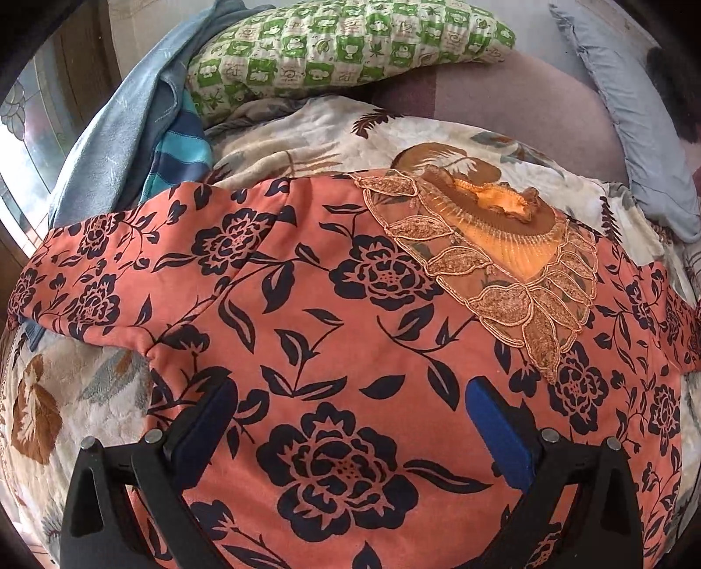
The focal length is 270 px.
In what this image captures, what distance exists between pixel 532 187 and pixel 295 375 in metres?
0.318

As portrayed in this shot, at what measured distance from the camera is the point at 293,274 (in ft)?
0.578

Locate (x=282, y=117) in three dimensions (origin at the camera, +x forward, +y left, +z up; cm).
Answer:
(30.6, 9.3, 25.7)

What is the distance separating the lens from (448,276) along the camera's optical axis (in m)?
0.183

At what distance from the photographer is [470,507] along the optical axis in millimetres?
99

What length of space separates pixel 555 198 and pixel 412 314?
0.299 meters

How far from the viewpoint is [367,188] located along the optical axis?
22.0 cm

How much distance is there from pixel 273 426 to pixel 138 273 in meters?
0.163

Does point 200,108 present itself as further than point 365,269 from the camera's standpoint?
Yes

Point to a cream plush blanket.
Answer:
(75,394)

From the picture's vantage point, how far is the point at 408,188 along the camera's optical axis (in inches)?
8.66

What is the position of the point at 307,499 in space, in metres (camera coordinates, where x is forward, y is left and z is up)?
(0.101, 0.020, -0.094)

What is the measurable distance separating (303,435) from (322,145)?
30.6 cm

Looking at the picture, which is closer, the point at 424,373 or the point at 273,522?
the point at 273,522

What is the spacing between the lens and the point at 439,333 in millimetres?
160

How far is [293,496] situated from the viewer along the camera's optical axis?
0.102m

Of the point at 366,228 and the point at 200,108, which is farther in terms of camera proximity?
the point at 200,108

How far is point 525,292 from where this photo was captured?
17.7 centimetres
